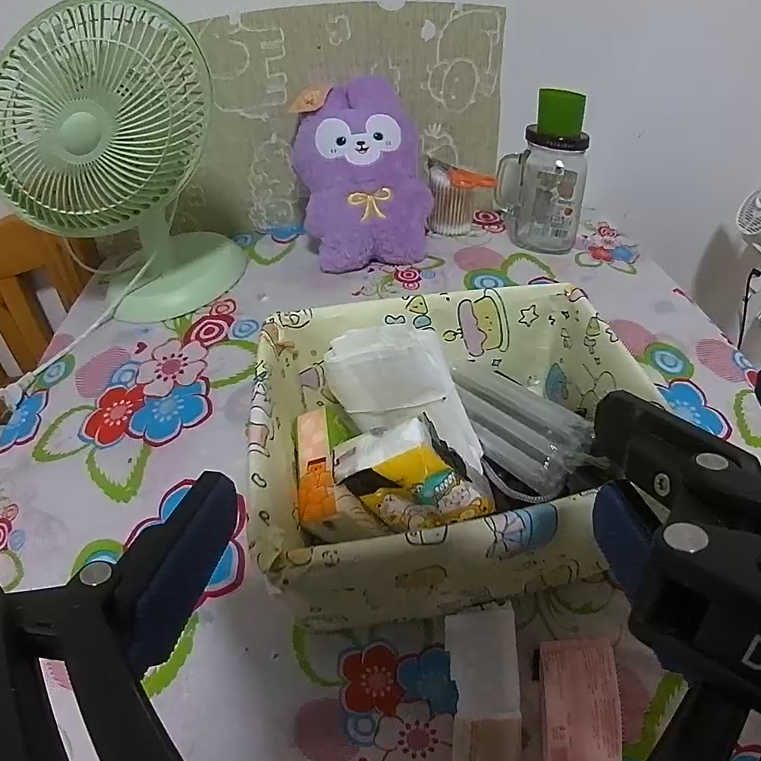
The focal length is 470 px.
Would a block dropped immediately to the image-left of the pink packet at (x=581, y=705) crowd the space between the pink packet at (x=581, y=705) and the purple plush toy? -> yes
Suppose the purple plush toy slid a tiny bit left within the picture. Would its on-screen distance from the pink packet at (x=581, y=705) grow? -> yes
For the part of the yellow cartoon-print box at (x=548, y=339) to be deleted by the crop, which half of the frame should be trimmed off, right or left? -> right
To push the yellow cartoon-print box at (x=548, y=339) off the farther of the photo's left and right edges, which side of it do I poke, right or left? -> right
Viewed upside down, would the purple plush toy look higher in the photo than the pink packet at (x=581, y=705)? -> no
